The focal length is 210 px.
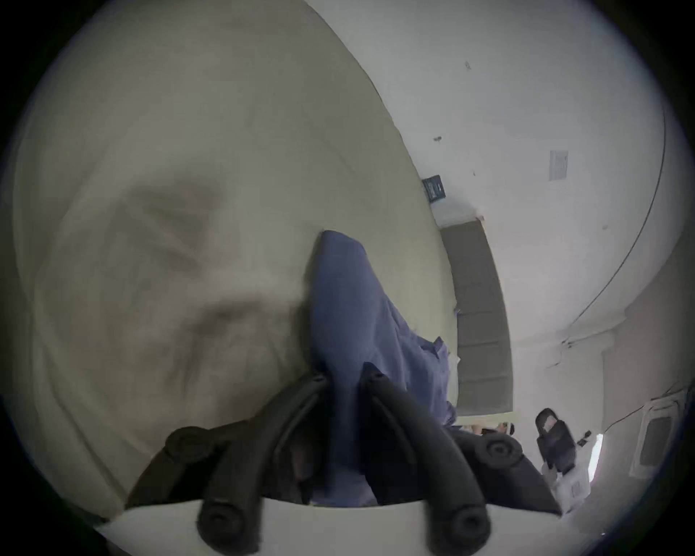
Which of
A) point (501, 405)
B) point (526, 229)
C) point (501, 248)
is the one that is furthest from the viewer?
point (501, 248)

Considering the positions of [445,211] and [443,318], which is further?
[445,211]

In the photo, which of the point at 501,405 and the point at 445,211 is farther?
the point at 445,211

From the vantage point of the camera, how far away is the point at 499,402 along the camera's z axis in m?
0.620

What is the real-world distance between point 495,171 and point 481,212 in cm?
33.4

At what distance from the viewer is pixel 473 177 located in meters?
0.989

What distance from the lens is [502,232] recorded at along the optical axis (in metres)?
1.287

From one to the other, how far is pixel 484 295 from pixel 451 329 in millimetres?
317

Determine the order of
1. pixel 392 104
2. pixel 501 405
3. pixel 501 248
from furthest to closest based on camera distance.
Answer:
1. pixel 501 248
2. pixel 392 104
3. pixel 501 405

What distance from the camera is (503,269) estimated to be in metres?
1.644

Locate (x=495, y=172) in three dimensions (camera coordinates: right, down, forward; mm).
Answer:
(878, -633, 912)

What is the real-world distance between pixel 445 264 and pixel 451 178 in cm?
56.0

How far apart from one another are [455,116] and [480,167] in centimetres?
35.2

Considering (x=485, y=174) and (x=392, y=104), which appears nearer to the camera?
(x=392, y=104)

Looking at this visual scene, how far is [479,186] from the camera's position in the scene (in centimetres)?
103.0

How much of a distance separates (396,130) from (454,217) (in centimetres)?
75.9

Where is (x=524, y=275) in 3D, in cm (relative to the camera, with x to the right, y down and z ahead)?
(187.1, -3.5, 165.3)

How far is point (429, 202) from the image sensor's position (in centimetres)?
117.6

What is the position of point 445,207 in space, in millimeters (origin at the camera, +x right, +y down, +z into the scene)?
(649, -480, 1227)

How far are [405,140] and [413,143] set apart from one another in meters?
0.052

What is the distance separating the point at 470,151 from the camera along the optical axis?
2.812ft

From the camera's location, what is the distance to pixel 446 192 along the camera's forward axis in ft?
3.696

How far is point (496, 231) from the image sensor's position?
1.293m
